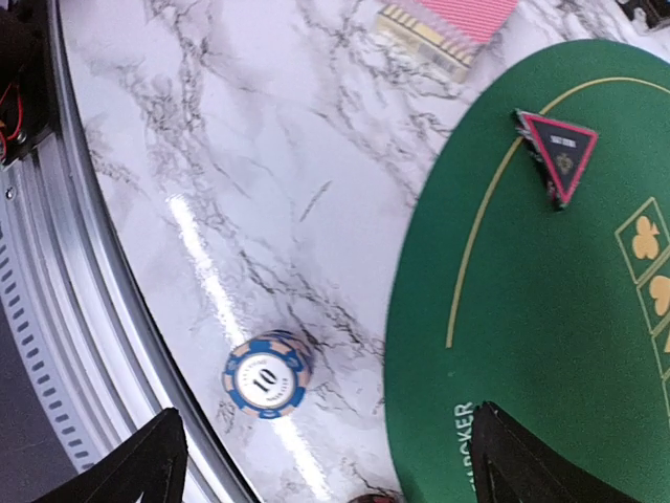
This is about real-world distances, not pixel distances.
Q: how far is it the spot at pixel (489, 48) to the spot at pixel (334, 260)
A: Best guess: 18 cm.
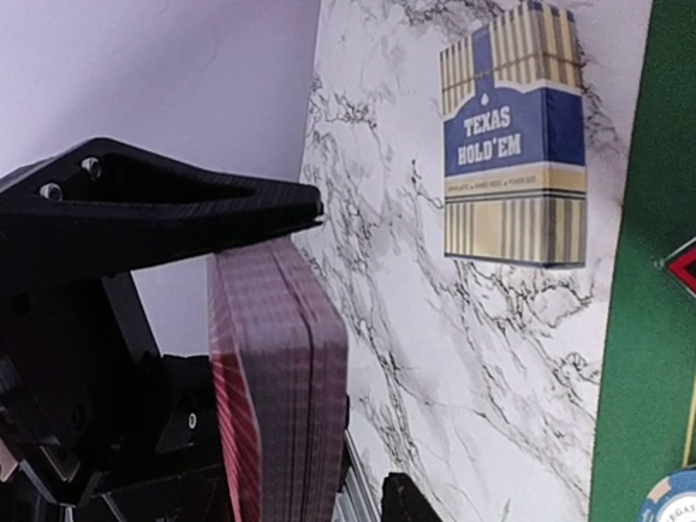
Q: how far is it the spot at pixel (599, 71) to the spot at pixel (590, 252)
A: Best guess: 6 cm.
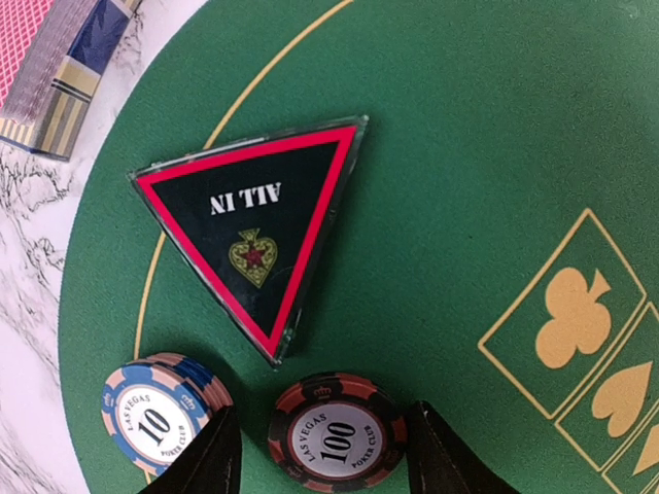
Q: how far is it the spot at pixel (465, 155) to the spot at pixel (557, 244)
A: Best guess: 4 cm.
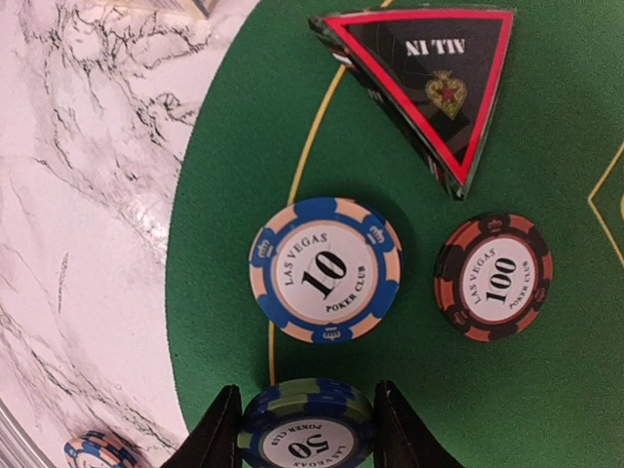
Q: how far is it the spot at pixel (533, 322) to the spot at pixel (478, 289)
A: Best guess: 3 cm.
